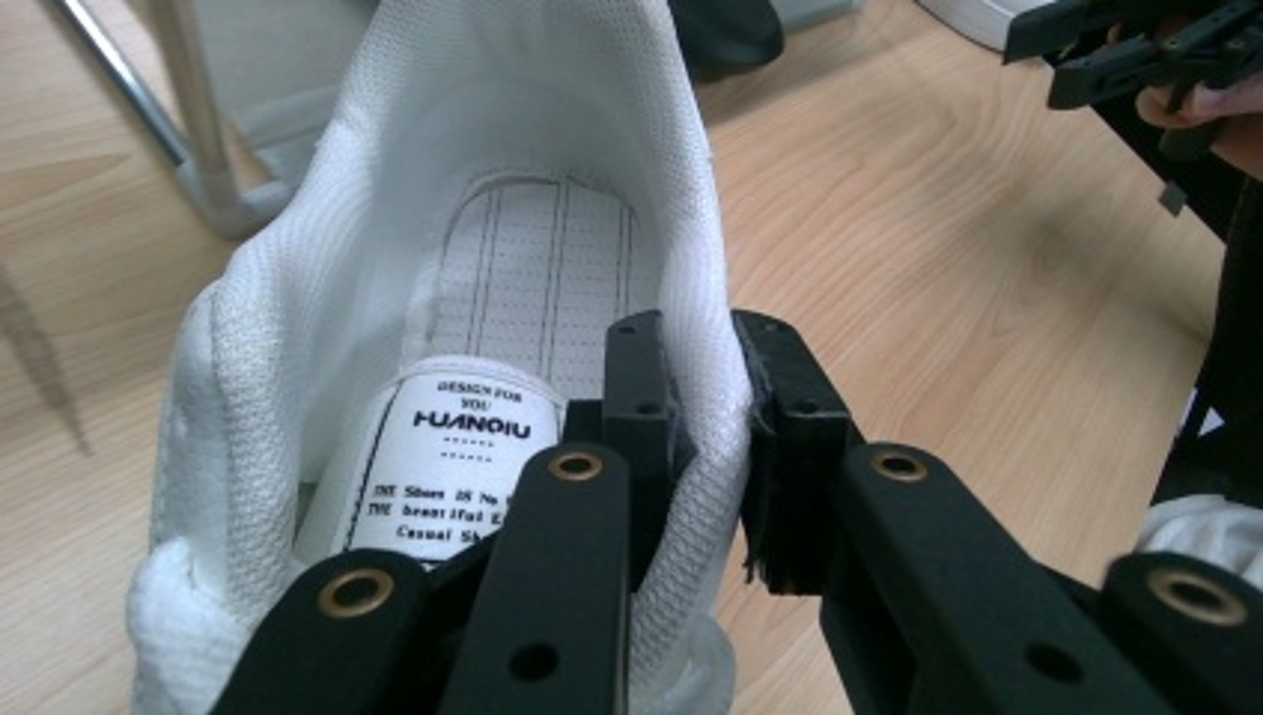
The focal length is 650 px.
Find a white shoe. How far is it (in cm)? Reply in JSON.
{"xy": [498, 218], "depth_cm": 17.8}
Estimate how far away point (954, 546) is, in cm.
6.2
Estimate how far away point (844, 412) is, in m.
0.079
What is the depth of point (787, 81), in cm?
40.8
